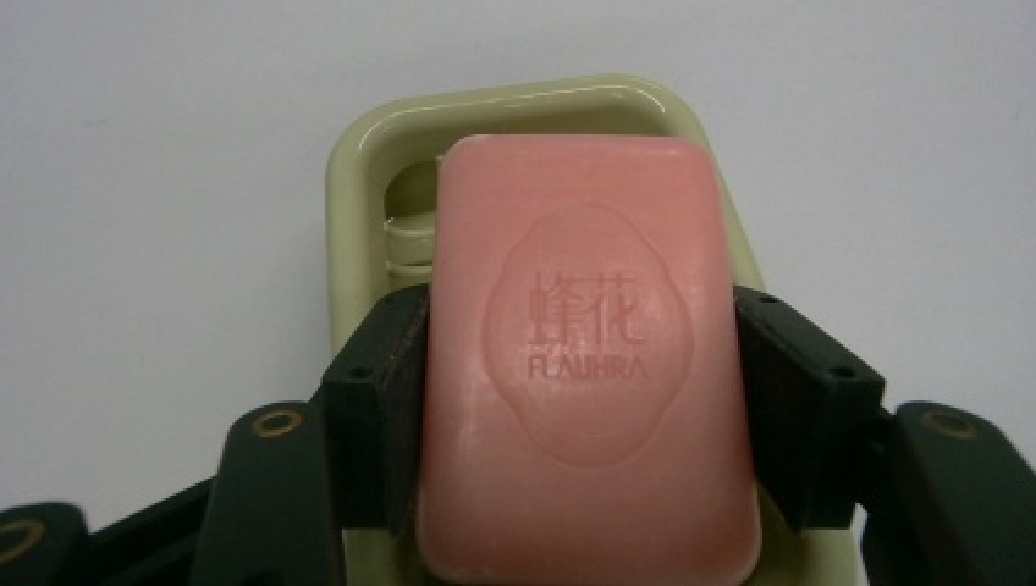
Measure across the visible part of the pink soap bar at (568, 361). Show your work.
Real size ≈ 4.7 cm
Opposite edges: (428, 361), (736, 361)
Size in pixels = 736 - 428 = 308 px
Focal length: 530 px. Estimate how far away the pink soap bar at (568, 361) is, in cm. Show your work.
Distance from the camera = focal length × real size / size in pixels = 530 × 4.7 / 308 = 8.1 cm
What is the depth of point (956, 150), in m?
0.158
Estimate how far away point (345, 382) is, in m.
0.066
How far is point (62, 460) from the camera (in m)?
0.121
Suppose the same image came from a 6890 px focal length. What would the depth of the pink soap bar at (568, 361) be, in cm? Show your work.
Distance from the camera = focal length × real size / size in pixels = 6890 × 4.7 / 308 = 105.1 cm
